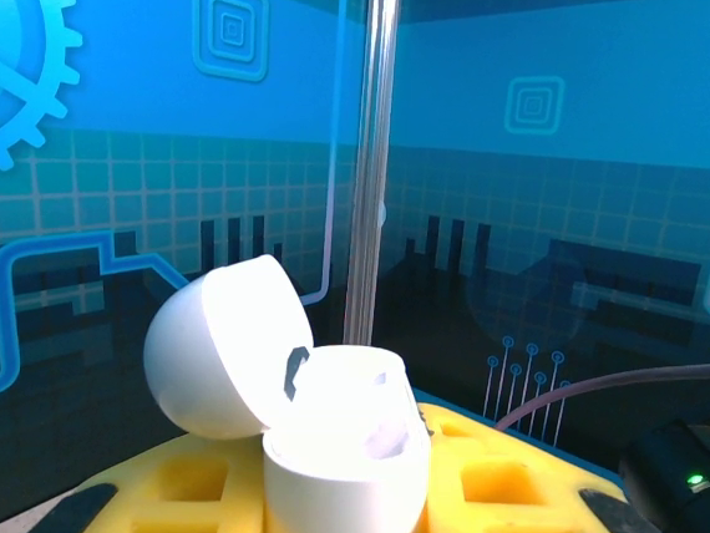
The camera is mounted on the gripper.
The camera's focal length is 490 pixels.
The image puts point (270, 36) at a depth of 64.0 cm.
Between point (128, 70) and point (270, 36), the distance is 21.0 cm.
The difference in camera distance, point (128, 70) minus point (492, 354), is -25.3 cm.
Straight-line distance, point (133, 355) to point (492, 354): 51.5 cm.
